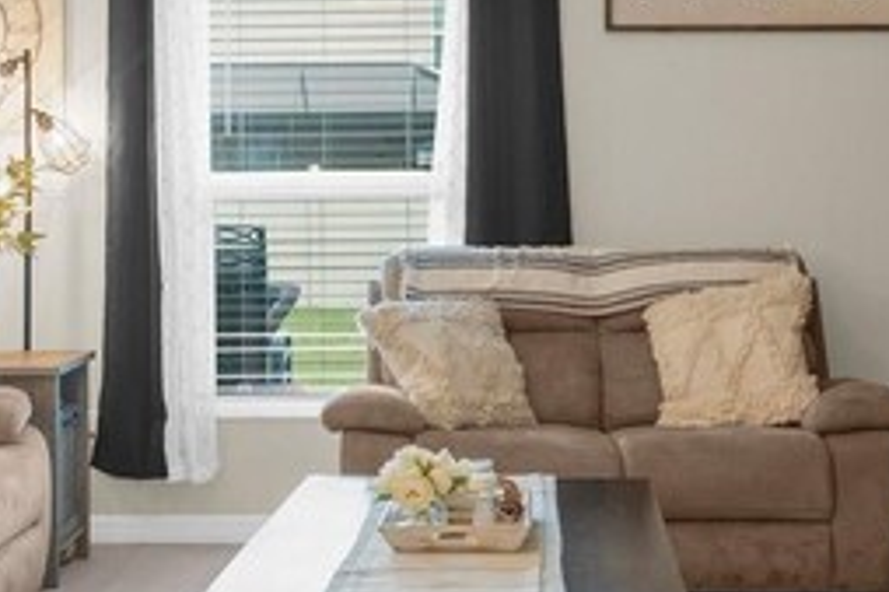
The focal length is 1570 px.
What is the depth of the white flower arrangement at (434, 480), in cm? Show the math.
Edges: (377, 470), (494, 494)
Real size ≈ 24.8 cm
Apparent size = √((494 − 377)² + (494 − 470)²) = 119 px
Distance = focal length × real size / apparent size = 1570 × 24.8 / 119 = 327.2 cm
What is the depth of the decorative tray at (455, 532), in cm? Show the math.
Edges: (381, 534), (531, 533)
Real size ≈ 30.7 cm
Apparent size = √((531 − 381)² + (534 − 533)²) = 150 px
Distance = focal length × real size / apparent size = 1570 × 30.7 / 150 = 321.3 cm
